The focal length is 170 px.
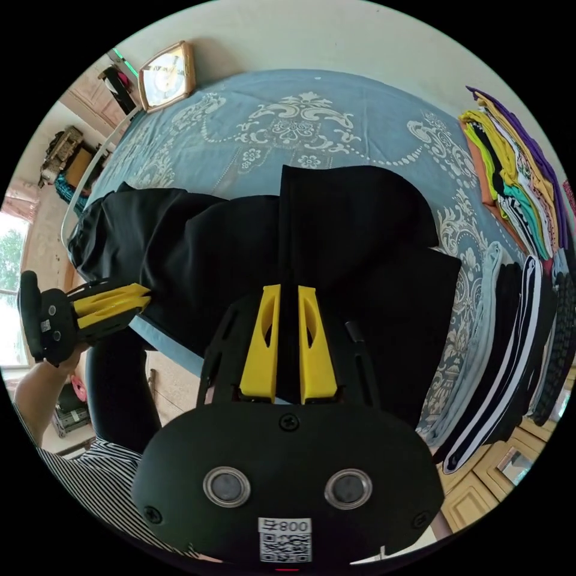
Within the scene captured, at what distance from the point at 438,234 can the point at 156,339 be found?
0.638m

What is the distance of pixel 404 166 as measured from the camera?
0.904 feet

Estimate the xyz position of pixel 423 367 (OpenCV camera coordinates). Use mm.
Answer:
(227, 127, 220)

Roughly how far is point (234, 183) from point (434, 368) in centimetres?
54.6

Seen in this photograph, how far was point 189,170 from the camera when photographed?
336 millimetres

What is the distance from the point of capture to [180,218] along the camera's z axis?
0.937ft

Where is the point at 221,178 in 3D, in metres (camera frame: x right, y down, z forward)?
(-0.161, -0.266, 0.319)

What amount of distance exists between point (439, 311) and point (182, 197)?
1.868 ft

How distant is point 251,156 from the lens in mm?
315

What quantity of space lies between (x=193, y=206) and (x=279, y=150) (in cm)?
23.2

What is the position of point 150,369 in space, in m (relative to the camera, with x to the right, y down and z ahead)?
(-1.156, 0.627, 1.015)

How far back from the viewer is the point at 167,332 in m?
0.276

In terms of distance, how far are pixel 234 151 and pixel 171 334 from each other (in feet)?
1.472

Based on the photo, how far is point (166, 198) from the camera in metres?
0.309

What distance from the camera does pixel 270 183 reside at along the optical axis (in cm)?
30.2

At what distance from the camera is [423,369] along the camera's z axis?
0.221 meters

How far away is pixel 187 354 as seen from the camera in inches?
11.27
